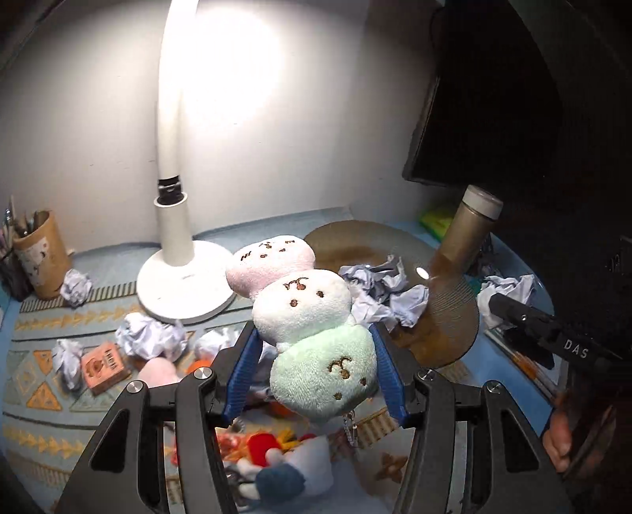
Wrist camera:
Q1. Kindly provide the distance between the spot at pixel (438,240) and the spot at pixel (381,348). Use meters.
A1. I'd say 0.542 meters.

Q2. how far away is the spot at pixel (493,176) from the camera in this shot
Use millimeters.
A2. The depth is 406 millimeters.

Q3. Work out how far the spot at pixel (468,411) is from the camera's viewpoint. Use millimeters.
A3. Looks like 60 millimeters.

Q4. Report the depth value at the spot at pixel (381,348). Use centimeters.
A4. That's 9.9 centimeters.

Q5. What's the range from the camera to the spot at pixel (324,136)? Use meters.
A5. Maybe 0.369 meters.

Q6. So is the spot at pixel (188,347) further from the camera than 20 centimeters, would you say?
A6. yes

